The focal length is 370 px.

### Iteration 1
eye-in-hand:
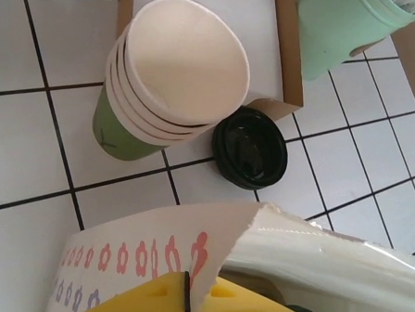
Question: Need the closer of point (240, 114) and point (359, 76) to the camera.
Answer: point (240, 114)

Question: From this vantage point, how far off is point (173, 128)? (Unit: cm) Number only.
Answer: 24


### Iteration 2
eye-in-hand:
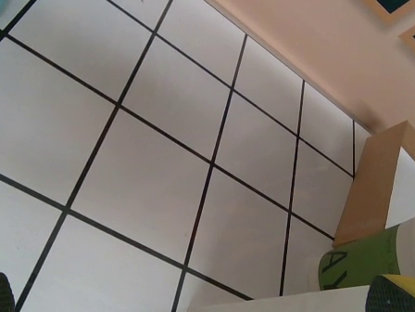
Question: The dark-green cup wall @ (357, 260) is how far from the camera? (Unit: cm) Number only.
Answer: 31

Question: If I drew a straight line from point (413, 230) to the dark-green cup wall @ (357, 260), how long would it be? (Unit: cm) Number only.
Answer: 5

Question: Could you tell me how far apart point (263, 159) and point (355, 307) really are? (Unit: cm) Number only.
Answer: 22

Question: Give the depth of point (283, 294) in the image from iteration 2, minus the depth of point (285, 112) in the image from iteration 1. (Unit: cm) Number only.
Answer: -10

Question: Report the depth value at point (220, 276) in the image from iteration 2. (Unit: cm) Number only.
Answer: 30

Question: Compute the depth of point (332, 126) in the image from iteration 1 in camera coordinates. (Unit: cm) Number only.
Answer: 53

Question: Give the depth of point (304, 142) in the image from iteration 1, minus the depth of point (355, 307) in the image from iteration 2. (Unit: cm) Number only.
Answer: 32

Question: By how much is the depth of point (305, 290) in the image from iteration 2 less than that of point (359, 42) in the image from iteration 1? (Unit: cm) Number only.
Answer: 10

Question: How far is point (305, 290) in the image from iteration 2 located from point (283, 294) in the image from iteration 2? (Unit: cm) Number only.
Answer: 3

